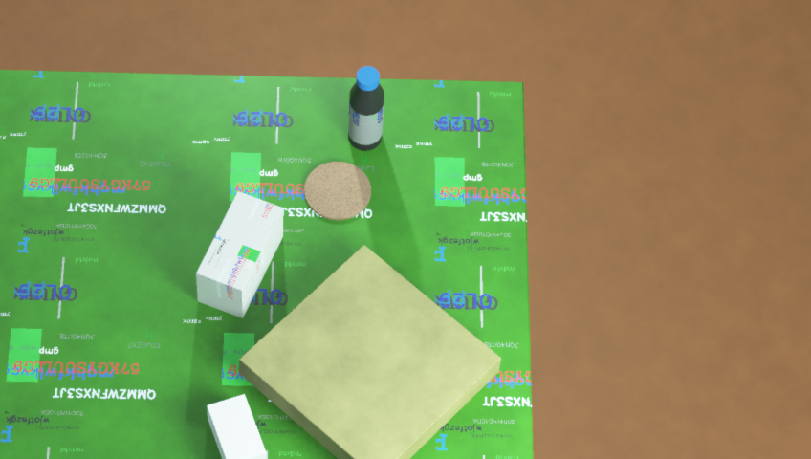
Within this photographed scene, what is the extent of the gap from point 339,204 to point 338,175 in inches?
1.76

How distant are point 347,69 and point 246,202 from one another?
48.87 inches

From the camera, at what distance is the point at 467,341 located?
10.604 feet

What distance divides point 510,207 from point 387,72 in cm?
115.1

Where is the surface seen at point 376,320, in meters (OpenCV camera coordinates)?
(-0.037, 0.117, 3.242)

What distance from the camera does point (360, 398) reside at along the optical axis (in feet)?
10.453

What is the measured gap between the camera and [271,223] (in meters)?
3.267

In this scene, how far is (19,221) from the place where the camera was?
3342 mm

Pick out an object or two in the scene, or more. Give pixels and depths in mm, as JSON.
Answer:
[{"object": "coaster", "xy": [338, 190], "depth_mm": 3380}]

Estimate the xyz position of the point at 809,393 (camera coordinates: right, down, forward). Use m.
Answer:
(0.671, 0.272, 4.207)

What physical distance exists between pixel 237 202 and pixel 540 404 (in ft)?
3.445

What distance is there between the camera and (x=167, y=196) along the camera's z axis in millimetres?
3370

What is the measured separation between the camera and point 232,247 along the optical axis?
324.7cm

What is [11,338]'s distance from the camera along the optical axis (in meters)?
3.254

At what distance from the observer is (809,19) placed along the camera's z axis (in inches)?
180.60

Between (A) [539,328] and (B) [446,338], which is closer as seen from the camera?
(B) [446,338]

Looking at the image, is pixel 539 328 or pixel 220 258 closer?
pixel 220 258

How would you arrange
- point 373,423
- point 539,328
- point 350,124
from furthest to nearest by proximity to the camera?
point 539,328 > point 350,124 > point 373,423
